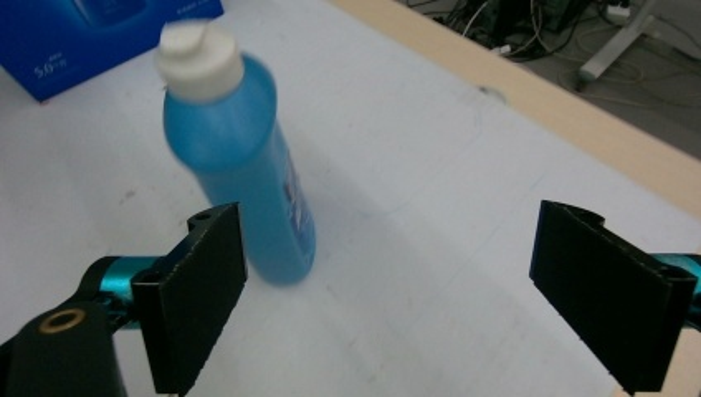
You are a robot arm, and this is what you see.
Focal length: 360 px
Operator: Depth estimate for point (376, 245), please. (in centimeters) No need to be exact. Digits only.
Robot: 30
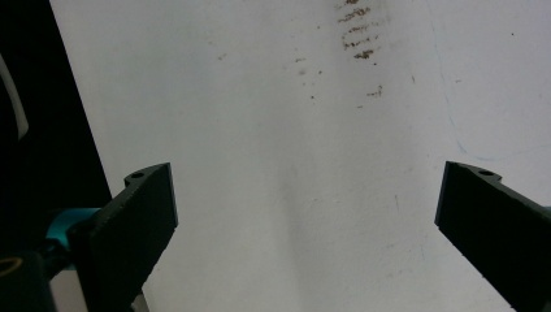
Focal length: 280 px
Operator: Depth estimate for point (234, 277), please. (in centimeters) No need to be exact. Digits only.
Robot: 25
